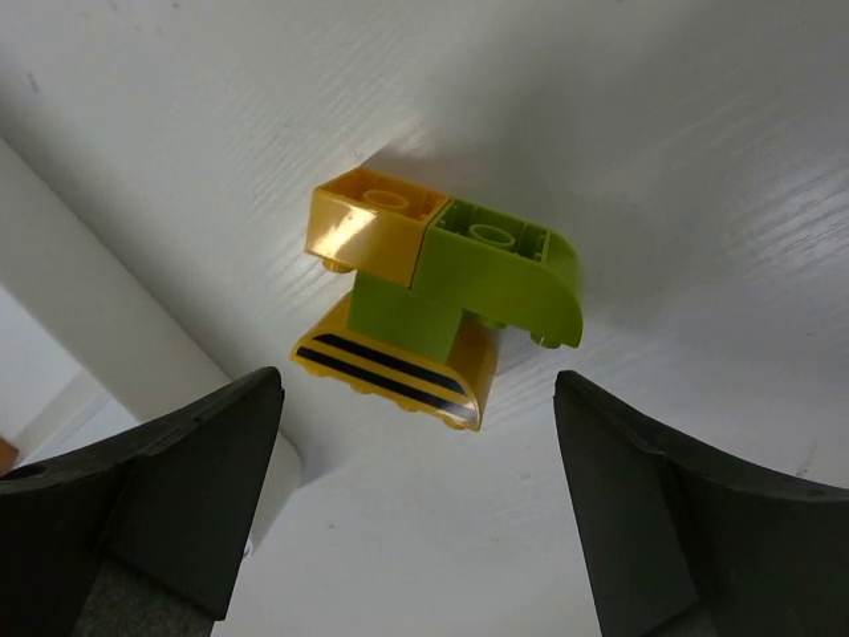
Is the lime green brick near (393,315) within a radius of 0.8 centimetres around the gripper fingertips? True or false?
False
